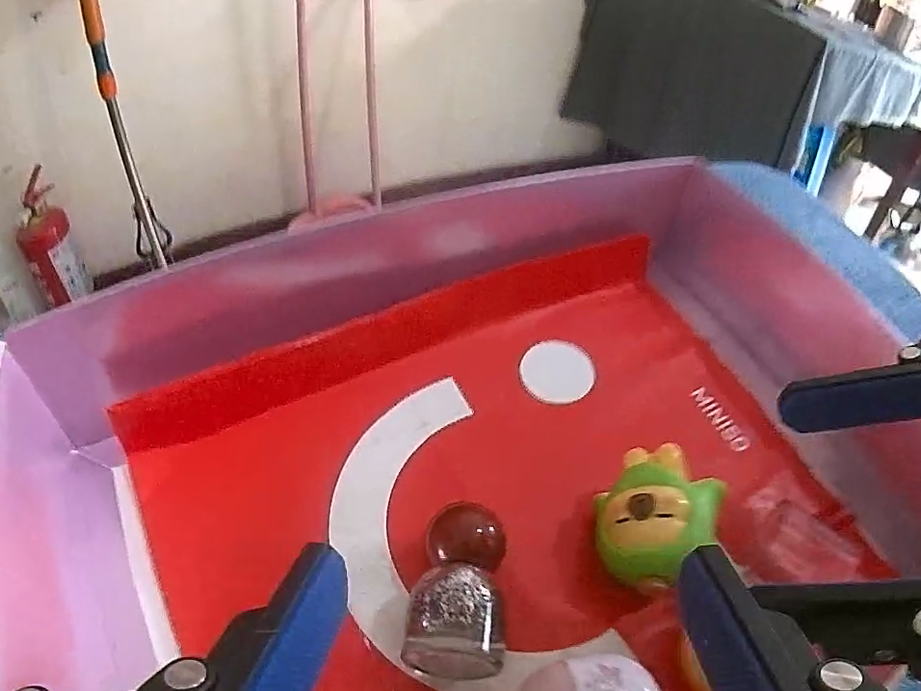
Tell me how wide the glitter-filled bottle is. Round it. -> 1 inch
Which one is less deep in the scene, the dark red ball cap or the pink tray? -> the dark red ball cap
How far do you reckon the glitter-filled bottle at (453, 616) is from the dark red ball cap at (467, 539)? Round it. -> 1 inch
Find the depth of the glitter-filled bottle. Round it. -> 6 inches
